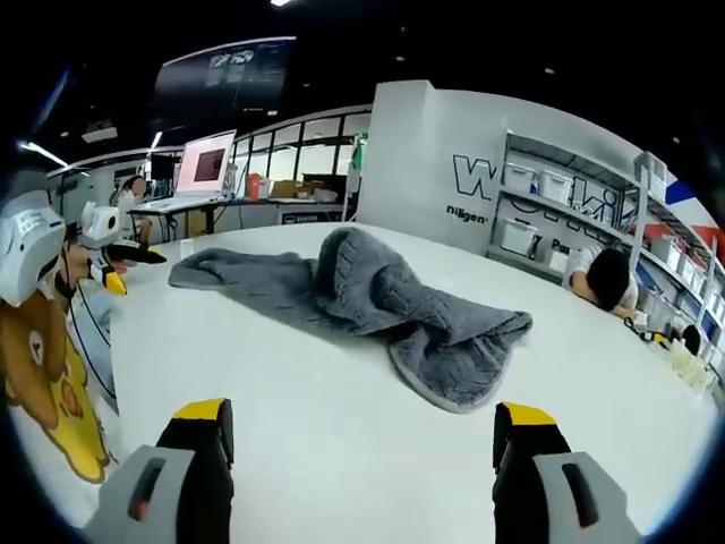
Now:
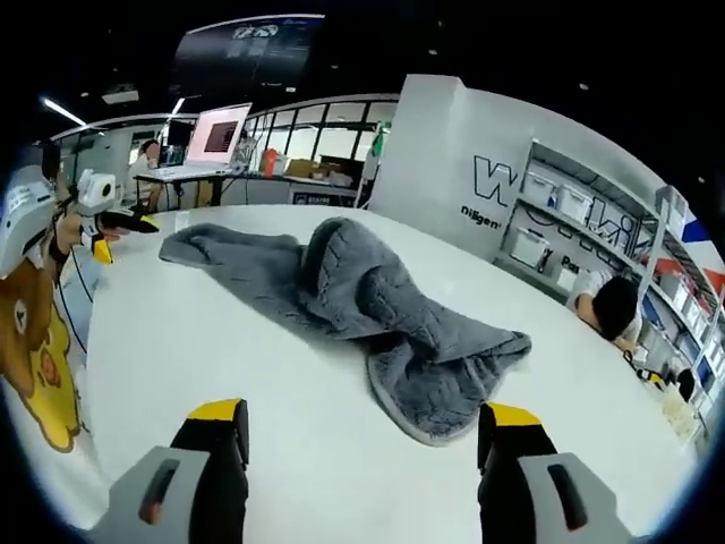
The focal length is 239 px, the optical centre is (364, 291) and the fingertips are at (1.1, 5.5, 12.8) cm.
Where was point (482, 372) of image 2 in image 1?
[491, 349]
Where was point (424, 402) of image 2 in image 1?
[447, 377]
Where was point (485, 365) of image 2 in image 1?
[493, 343]
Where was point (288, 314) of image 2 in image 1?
[310, 319]
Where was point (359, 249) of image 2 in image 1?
[367, 253]
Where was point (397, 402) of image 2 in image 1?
[423, 380]
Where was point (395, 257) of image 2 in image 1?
[399, 257]
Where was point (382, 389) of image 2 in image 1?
[408, 370]
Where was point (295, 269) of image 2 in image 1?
[307, 280]
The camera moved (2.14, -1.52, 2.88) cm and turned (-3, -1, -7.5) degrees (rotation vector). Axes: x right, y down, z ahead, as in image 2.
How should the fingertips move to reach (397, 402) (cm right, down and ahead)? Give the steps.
Match in image 1: (423, 380)
Lens distortion: too large to triangulate
Depth by eye ≈ 19.6 cm
Right of the camera ≈ 2.9 cm
Down from the camera ≈ 10.0 cm
Offset = (right, down, depth) − fingertips = (2.9, 10.0, 19.6) − (1.1, 5.5, 12.8) = (1.8, 4.5, 6.8) cm
Would the fingertips close on that exact spot? no
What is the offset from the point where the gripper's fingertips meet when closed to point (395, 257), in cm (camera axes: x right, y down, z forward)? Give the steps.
Match in image 1: (399, 257)
Lens distortion: small
Corrected for the turn = (399, 257) rotated by (3, 1, 7.5) degrees = (409, 249)
Parallax in x = 409 − 395 = 14 px
Pixels from centre = 409 − 364 = 45 px
Depth = (focal length × move right − pixels from centre × move ahead) ÷ parallax = (239 × 2.14 − 45 × 2.88) ÷ 14 = (511.46 − 129.6) ÷ 14 = 381.86 ÷ 14 = 27.3 cm
Right of the camera ≈ 3.7 cm
Down from the camera ≈ -3.9 cm
Offset = (right, down, depth) − fingertips = (3.7, -3.9, 27.3) − (1.1, 5.5, 12.8) = (2.6, -9.4, 14.5) cm
Would the fingertips close on that exact spot? no
